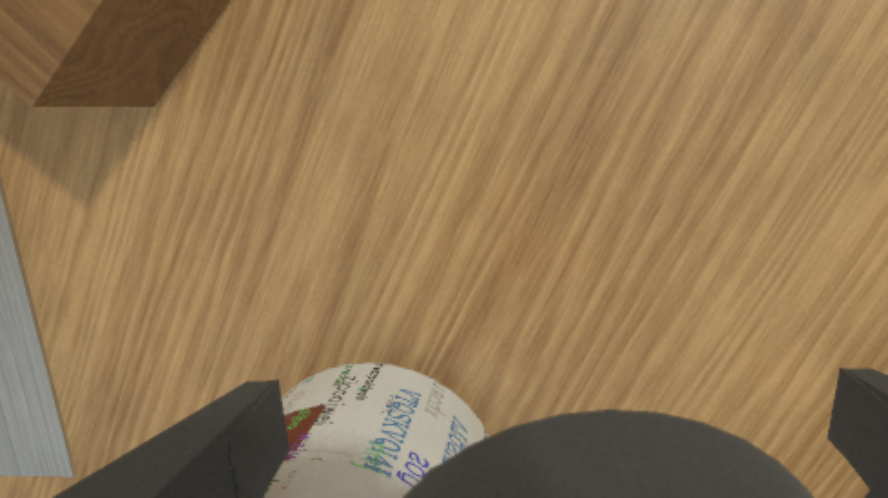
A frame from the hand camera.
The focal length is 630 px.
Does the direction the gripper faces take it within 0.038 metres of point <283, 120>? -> no
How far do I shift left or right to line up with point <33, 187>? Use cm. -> left 14.0
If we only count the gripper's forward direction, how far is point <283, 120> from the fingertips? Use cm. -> 6.8
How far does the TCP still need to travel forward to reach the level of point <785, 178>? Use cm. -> 6.2
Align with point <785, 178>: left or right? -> right
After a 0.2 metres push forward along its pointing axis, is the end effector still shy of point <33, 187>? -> no
